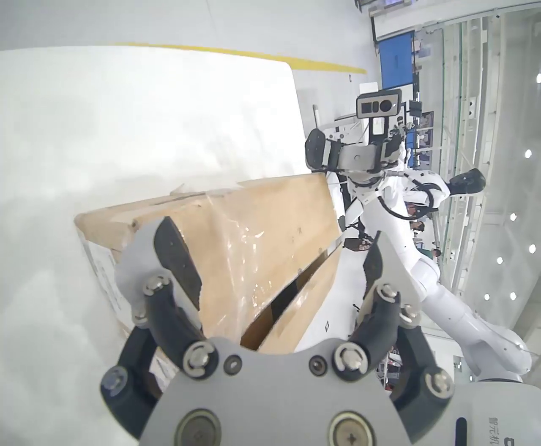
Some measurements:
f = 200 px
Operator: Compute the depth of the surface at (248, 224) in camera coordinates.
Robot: 0.6 feet.
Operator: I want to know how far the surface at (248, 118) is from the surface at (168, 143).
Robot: 0.7 feet.
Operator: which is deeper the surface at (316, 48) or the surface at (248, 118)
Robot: The surface at (316, 48).
